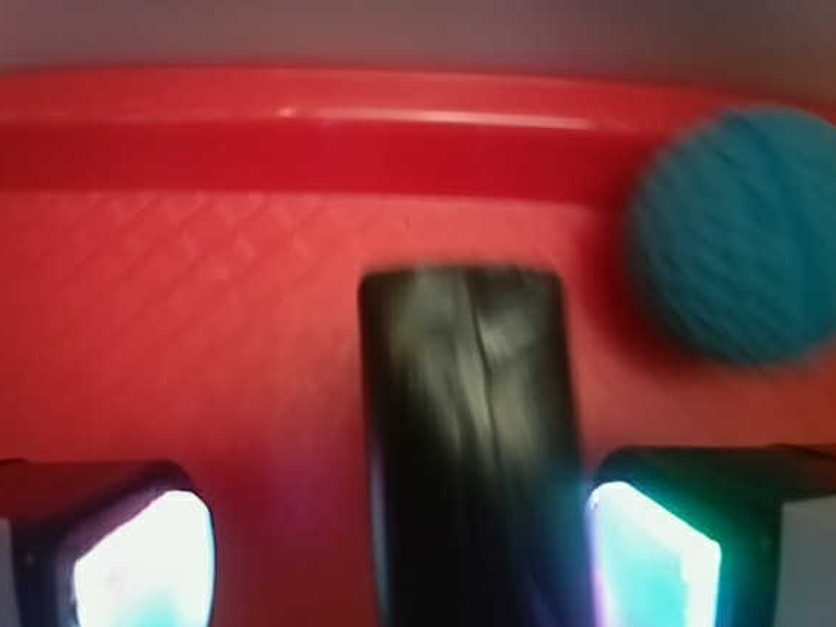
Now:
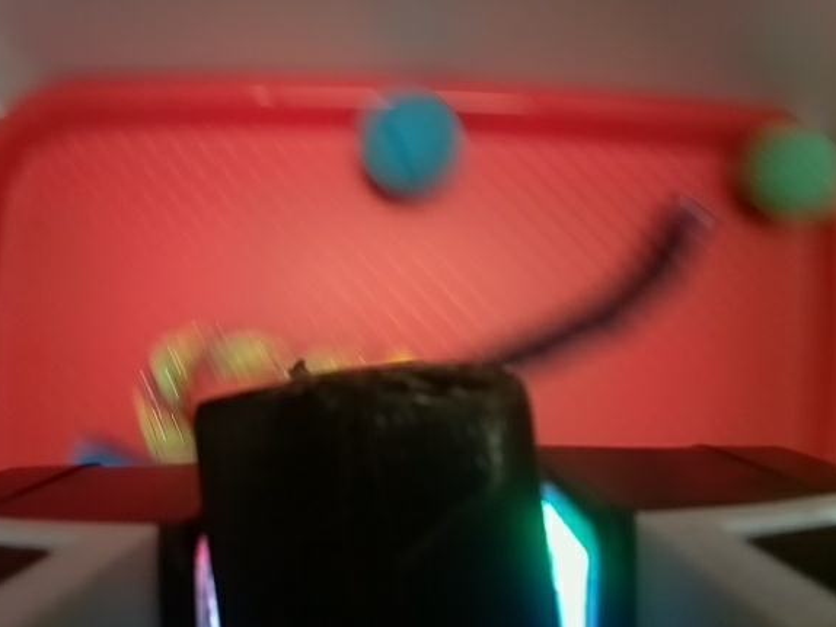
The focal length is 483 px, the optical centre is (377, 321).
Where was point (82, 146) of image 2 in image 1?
[26, 208]
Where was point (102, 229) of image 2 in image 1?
[56, 389]
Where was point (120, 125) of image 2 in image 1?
[103, 168]
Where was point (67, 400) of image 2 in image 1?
out of view
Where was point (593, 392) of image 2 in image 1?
out of view
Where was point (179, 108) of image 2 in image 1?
[232, 134]
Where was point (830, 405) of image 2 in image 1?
out of view
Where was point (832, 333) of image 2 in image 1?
out of view
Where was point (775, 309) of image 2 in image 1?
out of view
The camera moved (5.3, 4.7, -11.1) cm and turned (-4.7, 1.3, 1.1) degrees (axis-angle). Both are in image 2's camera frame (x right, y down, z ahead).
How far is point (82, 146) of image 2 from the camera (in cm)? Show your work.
Match in image 1: (26, 208)
Lens distortion: too large to triangulate
Depth by eye ≈ 20.6 cm
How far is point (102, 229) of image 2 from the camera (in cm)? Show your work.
Match in image 1: (56, 389)
Lens distortion: too large to triangulate
Depth by eye ≈ 20.4 cm
